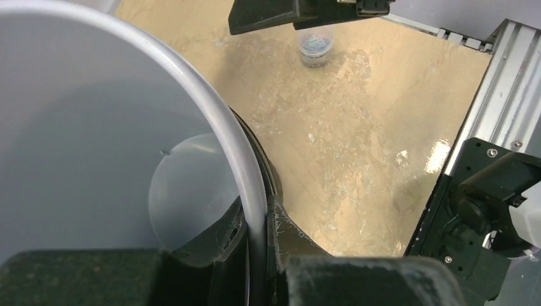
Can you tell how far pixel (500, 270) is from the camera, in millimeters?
383 mm

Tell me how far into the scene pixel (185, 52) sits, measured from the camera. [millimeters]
534 mm

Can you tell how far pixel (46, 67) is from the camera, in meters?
0.155 m

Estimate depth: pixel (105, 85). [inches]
6.8 in

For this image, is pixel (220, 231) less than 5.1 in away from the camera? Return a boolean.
true

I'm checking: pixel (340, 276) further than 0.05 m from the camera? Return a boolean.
false

